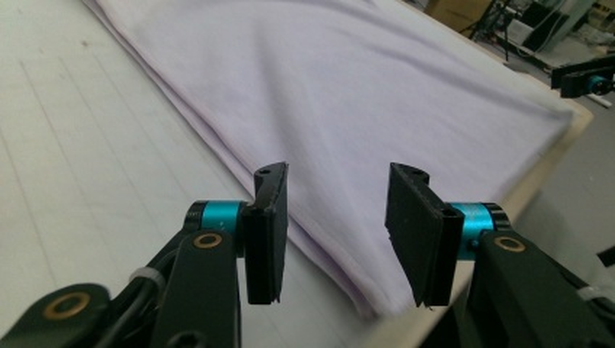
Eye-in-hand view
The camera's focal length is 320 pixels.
sensor-to-cloth at (348, 109) distance: 25.9cm
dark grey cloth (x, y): can't see any dark grey cloth
3D dist the point at (134, 132) to the point at (174, 200): 5.5cm
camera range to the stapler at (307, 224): no stapler in this image
